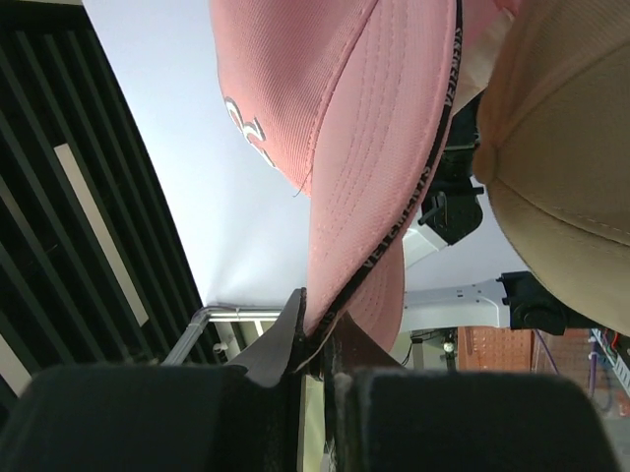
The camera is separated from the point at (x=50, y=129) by one hundred ninety-eight centimetres.
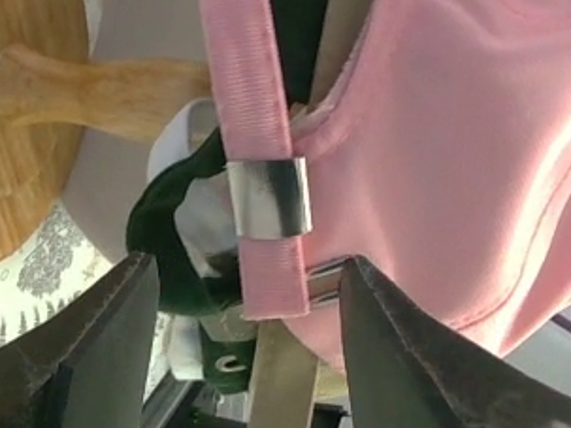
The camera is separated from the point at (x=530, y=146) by seventeen centimetres.
